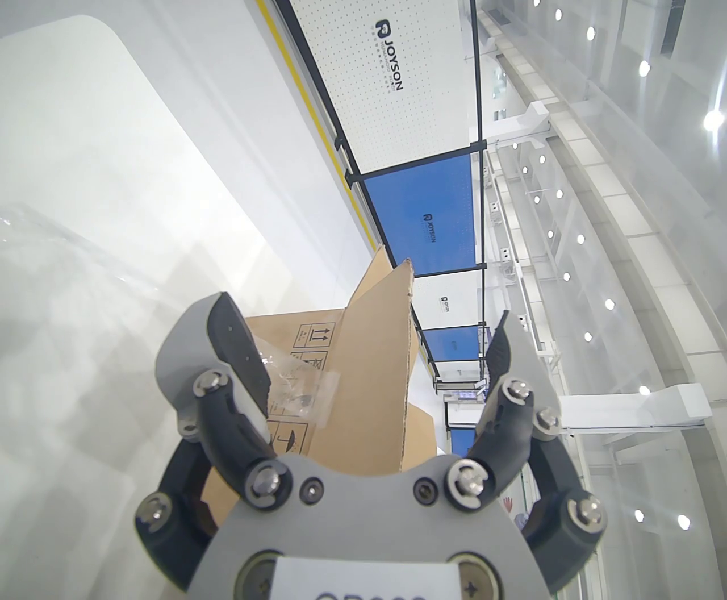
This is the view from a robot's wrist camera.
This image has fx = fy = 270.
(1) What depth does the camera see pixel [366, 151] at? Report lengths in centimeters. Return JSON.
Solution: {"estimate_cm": 221.3}
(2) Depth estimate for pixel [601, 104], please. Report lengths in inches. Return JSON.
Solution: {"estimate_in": 277.8}
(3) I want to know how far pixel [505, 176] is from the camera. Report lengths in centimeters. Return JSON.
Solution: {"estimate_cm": 950.3}
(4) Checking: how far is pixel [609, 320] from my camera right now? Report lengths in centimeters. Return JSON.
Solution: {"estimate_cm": 704.1}
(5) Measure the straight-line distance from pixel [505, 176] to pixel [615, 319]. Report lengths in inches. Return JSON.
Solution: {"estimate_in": 229.3}
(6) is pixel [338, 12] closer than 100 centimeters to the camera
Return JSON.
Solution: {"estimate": false}
